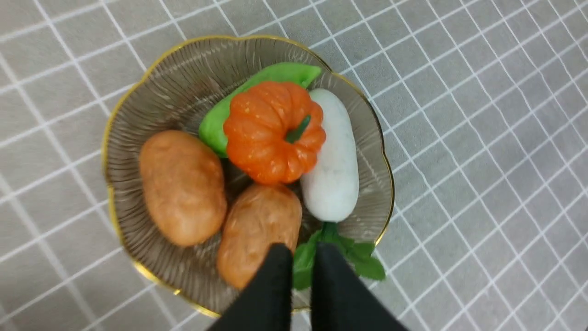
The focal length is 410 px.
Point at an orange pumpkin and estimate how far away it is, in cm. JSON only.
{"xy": [272, 152], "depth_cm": 29.3}
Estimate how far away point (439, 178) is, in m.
0.443
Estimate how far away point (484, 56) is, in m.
0.504
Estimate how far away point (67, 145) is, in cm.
32.6
